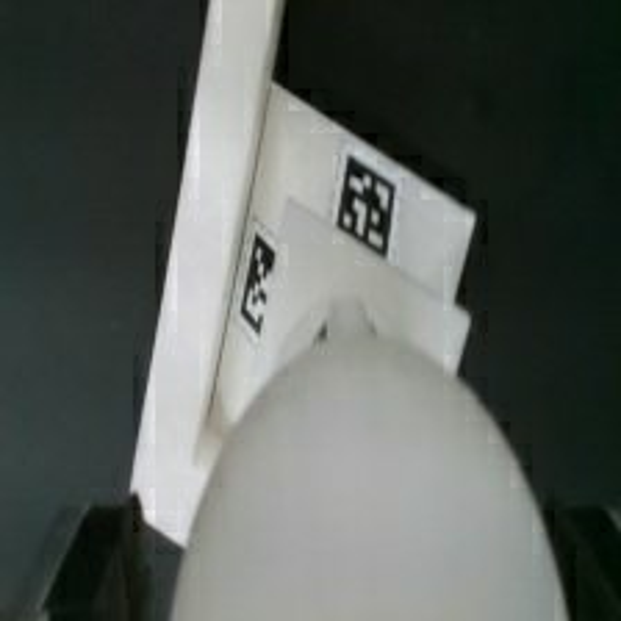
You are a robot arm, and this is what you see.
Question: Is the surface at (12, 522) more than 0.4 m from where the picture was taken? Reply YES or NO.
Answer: NO.

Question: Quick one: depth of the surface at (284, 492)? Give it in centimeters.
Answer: 6.1 cm.

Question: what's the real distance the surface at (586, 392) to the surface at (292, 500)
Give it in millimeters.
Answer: 181 mm.

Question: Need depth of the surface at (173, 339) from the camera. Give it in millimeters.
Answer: 163 mm.

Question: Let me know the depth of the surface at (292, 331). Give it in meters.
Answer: 0.126 m.

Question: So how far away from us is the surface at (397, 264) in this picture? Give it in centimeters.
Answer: 16.6 cm.

